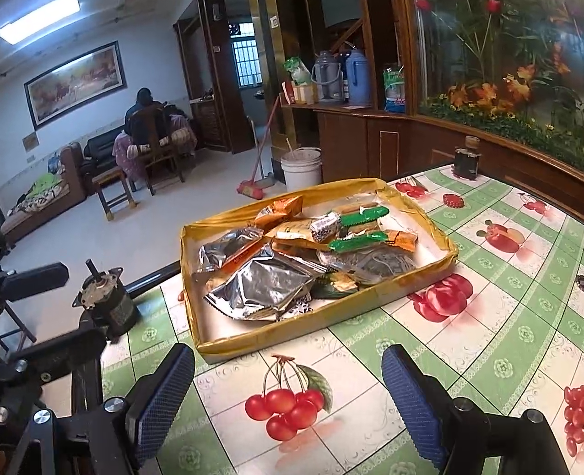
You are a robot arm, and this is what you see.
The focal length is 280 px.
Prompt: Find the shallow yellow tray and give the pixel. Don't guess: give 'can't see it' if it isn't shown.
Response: x=302, y=327

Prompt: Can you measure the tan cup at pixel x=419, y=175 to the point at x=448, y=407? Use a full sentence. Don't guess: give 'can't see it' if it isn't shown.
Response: can't see it

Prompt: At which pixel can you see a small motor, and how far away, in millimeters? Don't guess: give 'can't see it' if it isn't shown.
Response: x=105, y=295, 251 millimeters

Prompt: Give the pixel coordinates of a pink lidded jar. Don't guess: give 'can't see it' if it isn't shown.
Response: can't see it

